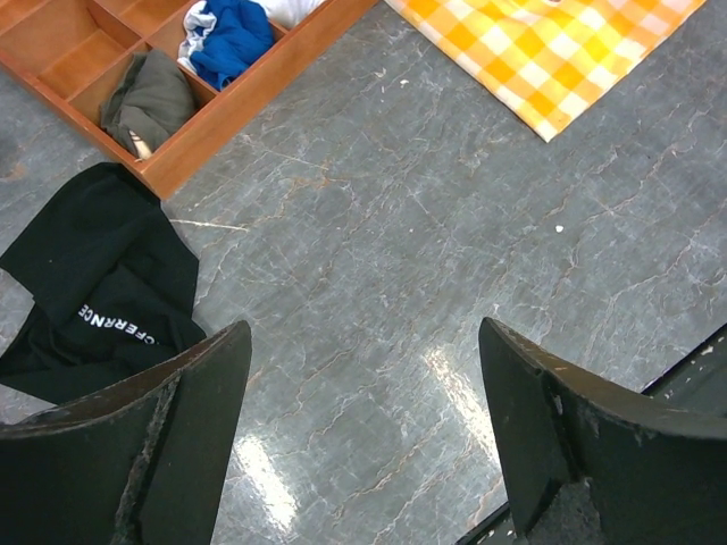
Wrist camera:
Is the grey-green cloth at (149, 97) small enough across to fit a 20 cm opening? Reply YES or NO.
YES

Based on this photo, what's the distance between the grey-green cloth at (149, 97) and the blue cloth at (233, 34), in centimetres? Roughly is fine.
9 cm

